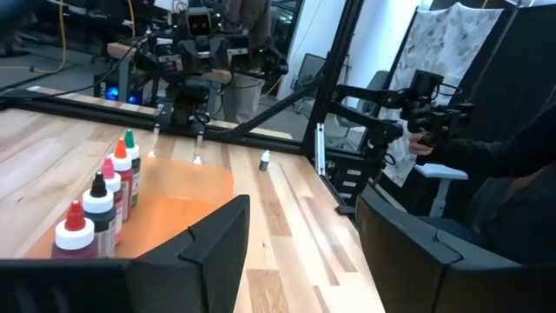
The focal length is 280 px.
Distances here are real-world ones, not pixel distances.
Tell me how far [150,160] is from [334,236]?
0.344 meters

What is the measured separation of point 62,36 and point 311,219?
4596mm

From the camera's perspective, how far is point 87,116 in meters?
0.668

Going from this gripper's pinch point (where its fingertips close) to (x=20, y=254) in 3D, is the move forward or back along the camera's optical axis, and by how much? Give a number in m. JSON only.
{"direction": "forward", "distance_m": 0.202}

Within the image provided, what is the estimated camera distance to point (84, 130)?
61.6 cm

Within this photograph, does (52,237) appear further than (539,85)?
No

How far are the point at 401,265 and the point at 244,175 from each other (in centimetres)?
57.0

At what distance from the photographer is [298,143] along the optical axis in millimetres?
861

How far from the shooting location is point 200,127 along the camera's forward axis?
0.752m

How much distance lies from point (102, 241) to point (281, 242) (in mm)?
253

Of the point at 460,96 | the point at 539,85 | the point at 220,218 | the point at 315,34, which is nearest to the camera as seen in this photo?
the point at 220,218

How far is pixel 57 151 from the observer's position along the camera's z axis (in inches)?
20.19

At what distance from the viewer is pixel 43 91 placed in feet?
2.359

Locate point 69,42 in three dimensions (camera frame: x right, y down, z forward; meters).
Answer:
(-2.777, -1.548, 3.675)

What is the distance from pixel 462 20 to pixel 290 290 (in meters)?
2.590

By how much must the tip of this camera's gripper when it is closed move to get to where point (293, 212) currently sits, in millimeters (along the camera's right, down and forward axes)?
(15, 84, 435)

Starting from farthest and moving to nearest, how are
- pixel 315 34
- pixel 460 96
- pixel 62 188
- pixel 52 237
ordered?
pixel 315 34 > pixel 460 96 > pixel 62 188 > pixel 52 237

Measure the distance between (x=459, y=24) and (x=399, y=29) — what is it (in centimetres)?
113.5

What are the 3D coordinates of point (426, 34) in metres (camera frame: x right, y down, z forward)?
(1.353, -1.158, 2.585)

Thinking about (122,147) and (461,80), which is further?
(461,80)

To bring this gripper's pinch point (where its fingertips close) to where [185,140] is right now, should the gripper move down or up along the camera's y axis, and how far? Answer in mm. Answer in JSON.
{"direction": "up", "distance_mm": 67}

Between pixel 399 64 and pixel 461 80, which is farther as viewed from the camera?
pixel 399 64

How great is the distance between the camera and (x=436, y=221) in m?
1.262

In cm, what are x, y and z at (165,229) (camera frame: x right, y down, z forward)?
(-16.7, 10.2, 40.9)

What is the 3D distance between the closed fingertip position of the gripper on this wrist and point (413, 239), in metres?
0.047

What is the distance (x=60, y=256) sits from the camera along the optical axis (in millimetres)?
236

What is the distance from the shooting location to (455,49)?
217.2 centimetres
